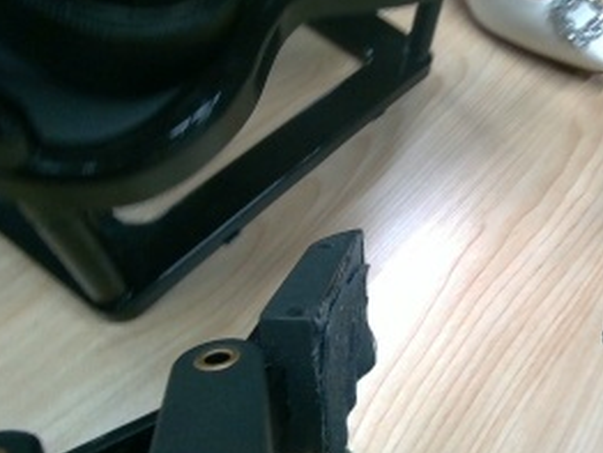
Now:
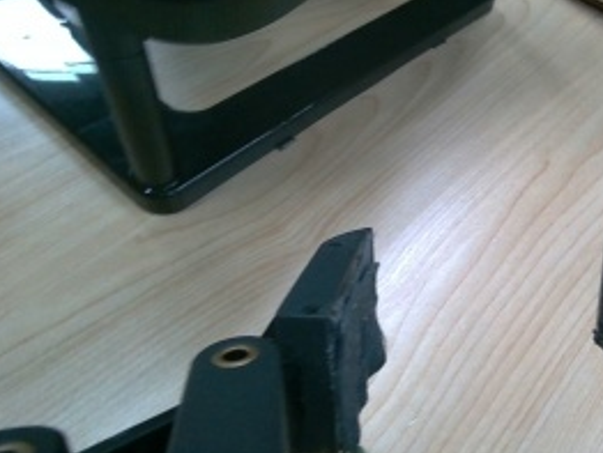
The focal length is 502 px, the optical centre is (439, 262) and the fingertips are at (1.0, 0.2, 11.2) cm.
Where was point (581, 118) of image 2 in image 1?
[516, 176]
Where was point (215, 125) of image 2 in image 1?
[163, 233]
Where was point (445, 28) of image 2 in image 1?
[383, 102]
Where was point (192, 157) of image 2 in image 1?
[143, 268]
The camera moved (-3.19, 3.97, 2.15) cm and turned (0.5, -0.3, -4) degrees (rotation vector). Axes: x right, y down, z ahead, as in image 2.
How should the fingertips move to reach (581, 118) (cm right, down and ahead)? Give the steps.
Match in image 1: (516, 176)
Lens distortion: small
Without the rotation = (516, 176) rotated by (-0.5, 0.3, 4) degrees = (524, 186)
Shift in y = 186 − 118 = 68 px
Pixels from centre = 186 − 262 = -76 px
Depth = (focal length × move down − pixels from centre × move ahead) / shift = (502 × 3.97 − (-76) × 2.15) / 68 = (1992.94 − (-163.4)) / 68 = 2156.34 / 68 = 31.7 cm
Right of the camera = (x − centre x) × depth / focal length = (581 − 439) × 31.7 / 502 = 9.0 cm
Down from the camera = (y − centre y) × depth / focal length = (118 − 262) × 31.7 / 502 = -9.1 cm
Offset = (right, down, depth) − fingertips = (9.0, -9.1, 31.7) − (1.0, 0.2, 11.2) = (8.0, -9.3, 20.5) cm
Would closing now pinch that exact spot? no
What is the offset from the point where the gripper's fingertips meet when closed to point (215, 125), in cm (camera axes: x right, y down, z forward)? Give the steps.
Match in image 1: (163, 233)
Lens distortion: small
Without the rotation = (163, 233) rotated by (-0.5, 0.3, 4) degrees = (169, 218)
Shift in y = 218 − 125 = 93 px
Pixels from centre = 218 − 262 = -44 px
Depth = (focal length × move down − pixels from centre × move ahead) / shift = (502 × 3.97 − (-44) × 2.15) / 93 = (1992.94 − (-94.6)) / 93 = 2087.54 / 93 = 22.4 cm
Right of the camera = (x − centre x) × depth / focal length = (215 − 439) × 22.4 / 502 = -10.0 cm
Down from the camera = (y − centre y) × depth / focal length = (125 − 262) × 22.4 / 502 = -6.1 cm
Offset = (right, down, depth) − fingertips = (-10.0, -6.1, 22.4) − (1.0, 0.2, 11.2) = (-11.0, -6.3, 11.2) cm
Would closing now pinch that exact spot? no
